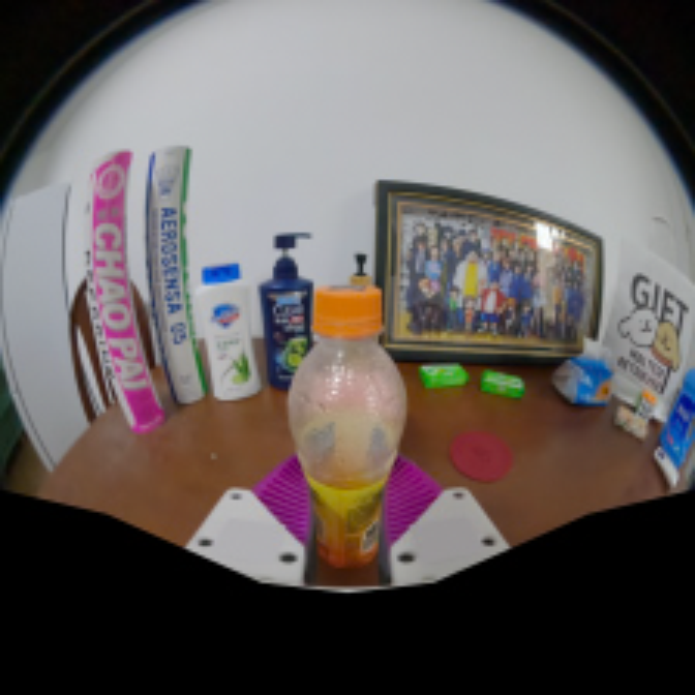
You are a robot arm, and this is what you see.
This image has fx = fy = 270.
width (the orange cap at pixel <349, 308>) (mm) = 15
farther item, the white bottle at pixel <228, 333> vs the brown table at pixel <187, 460> = white bottle
further back: the dark blue pump bottle at pixel <286, 311> or the pink-and-white package at pixel <125, 286> = dark blue pump bottle
the pink round lid at pixel <482, 454> camera depth (mm) = 297
the orange cap at pixel <349, 308> tip-to-tip length (mm) = 22
